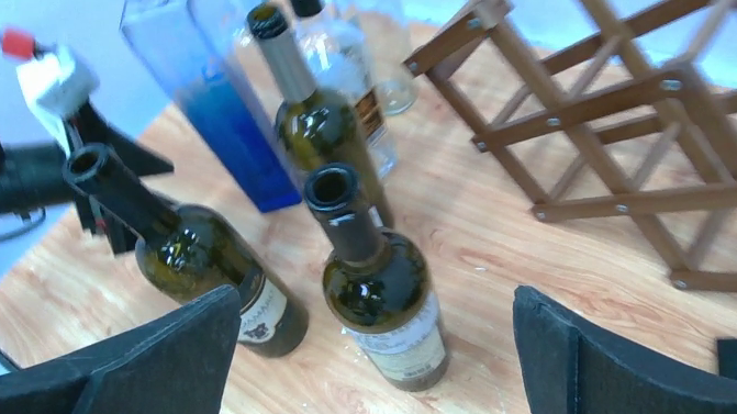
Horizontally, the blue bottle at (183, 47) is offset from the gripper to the left.
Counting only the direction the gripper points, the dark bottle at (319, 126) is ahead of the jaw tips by 9.3 inches.
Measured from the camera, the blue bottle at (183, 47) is 15.9 inches away.
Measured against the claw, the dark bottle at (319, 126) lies left.
